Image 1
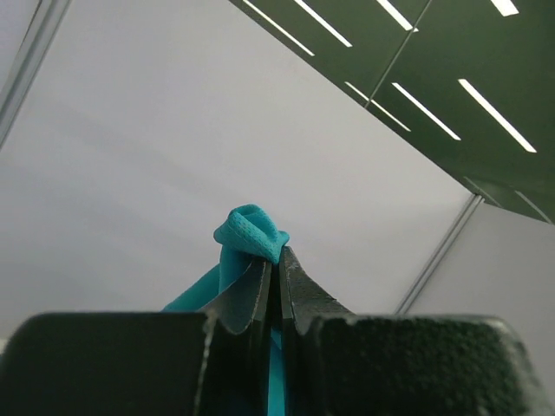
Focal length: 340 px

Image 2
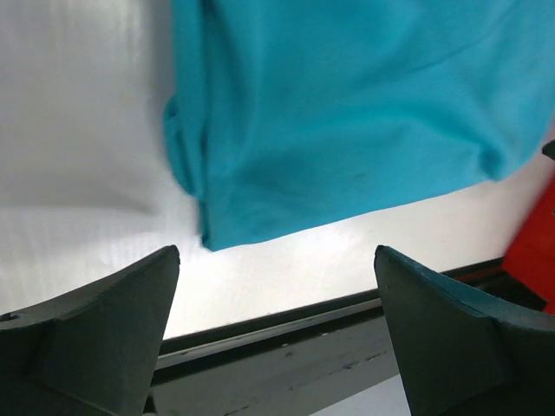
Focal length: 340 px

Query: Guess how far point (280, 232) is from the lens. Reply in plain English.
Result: 0.182 meters or so.
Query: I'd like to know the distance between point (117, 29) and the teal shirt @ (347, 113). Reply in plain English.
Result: My estimate is 0.101 meters.
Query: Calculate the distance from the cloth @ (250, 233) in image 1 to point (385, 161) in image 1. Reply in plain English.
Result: Estimated: 0.919 meters.
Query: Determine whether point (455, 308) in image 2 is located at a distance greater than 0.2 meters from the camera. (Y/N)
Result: N.
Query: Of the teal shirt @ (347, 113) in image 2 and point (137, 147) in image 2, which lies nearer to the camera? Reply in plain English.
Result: It looks like point (137, 147) in image 2 is nearer.
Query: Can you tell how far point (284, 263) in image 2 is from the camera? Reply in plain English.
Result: Close to 0.215 meters.
